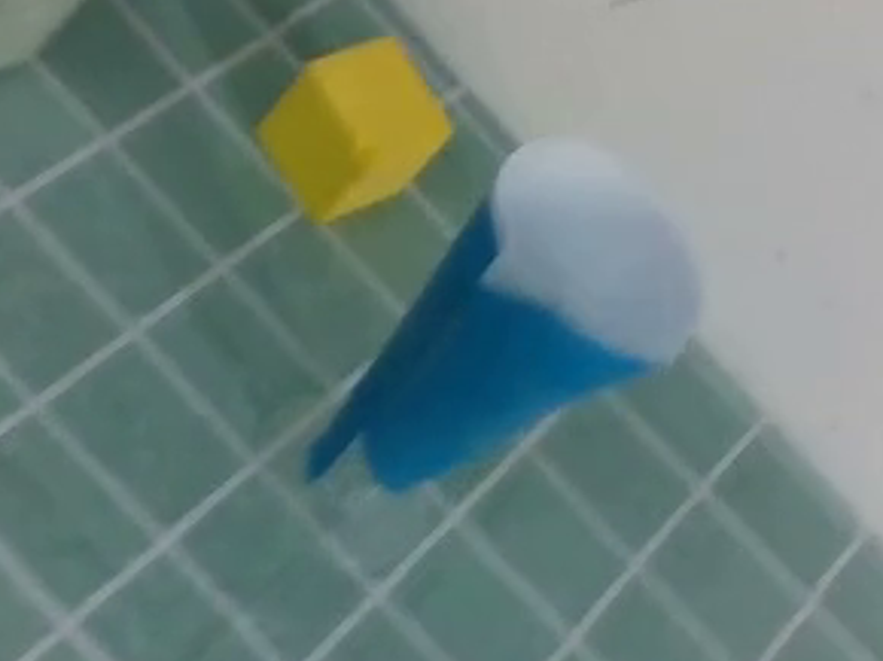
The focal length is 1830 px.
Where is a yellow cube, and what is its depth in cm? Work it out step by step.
Location: (360, 126)
Edge pixels: (282, 176), (424, 81)
Size in the image = √((424 − 282)² + (176 − 81)²) = 171 px
Actual size ≈ 5.1 cm
Depth = focal length × actual size ÷ size in the image = 1830 × 5.1 ÷ 171 = 54.6 cm
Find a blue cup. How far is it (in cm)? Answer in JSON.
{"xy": [561, 293], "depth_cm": 41.3}
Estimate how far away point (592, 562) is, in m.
0.551
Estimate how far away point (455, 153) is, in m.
0.604
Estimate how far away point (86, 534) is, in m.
0.469
